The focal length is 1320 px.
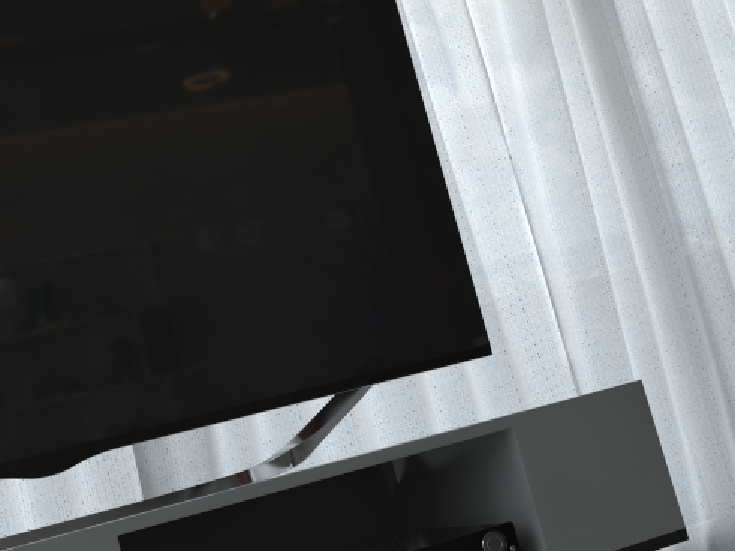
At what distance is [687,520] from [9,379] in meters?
2.18

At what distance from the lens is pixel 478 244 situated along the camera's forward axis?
340 centimetres

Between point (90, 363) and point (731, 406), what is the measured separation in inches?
88.8

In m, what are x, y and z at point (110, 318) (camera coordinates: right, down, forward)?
(-0.33, 0.05, 1.72)

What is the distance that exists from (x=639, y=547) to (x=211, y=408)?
563 millimetres

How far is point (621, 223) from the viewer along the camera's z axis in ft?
11.5

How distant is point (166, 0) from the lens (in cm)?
183

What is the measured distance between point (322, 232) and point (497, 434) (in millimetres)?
372

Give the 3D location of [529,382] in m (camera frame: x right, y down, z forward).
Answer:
(0.41, 0.27, 3.36)

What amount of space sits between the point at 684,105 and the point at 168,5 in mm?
2209

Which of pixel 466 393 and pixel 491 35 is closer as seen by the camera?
pixel 466 393

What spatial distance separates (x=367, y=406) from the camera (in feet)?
10.6

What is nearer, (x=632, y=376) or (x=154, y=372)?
(x=154, y=372)

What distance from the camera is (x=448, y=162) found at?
334 centimetres

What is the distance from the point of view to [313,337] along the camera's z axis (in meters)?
1.80

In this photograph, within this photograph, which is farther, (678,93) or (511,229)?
(678,93)

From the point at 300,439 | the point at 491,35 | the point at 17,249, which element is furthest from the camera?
the point at 491,35

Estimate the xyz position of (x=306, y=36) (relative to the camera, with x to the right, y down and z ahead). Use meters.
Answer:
(-0.09, -0.34, 1.88)

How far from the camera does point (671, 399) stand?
3457 millimetres

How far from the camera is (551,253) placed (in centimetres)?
344

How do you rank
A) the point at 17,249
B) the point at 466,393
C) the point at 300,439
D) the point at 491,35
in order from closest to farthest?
1. the point at 17,249
2. the point at 300,439
3. the point at 466,393
4. the point at 491,35

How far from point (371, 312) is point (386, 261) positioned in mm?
76

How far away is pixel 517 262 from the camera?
3390 millimetres
